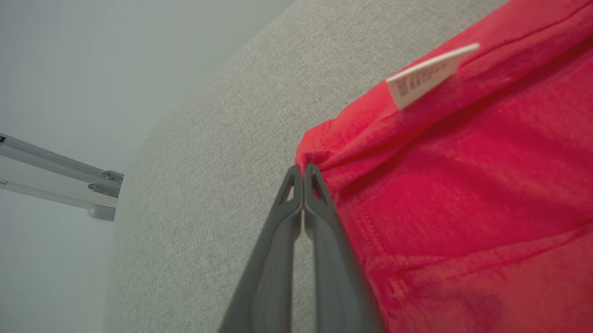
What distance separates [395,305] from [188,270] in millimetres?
156

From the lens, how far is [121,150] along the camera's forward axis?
66.8 cm

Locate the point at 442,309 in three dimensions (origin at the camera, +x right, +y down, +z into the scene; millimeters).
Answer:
(61, 63, 91)

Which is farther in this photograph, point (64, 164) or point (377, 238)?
point (64, 164)

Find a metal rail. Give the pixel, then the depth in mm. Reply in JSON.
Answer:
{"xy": [63, 165], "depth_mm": 612}

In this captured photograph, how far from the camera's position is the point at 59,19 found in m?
0.413

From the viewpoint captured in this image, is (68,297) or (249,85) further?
(68,297)

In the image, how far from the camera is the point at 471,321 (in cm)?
8.6

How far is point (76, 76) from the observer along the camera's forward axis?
491 mm

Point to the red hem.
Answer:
(311, 152)

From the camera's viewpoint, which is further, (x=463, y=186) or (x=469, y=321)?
(x=463, y=186)

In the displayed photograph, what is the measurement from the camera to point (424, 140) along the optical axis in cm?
12.1

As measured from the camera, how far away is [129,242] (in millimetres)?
251

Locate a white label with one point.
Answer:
(428,74)

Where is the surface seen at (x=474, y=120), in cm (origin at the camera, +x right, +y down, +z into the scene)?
(9.1, -2.0, 11.3)

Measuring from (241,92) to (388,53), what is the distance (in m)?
0.150

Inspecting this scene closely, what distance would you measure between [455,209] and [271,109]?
15.4 centimetres

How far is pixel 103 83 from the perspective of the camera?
0.524 m

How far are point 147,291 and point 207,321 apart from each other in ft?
0.290

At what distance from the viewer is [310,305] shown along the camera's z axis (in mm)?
124
